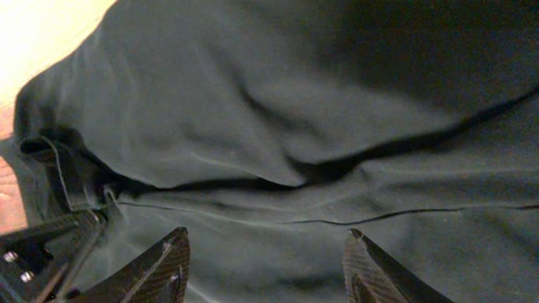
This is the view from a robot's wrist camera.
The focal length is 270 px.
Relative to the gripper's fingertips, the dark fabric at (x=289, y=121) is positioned one inch right, zero inches up and four inches forward.
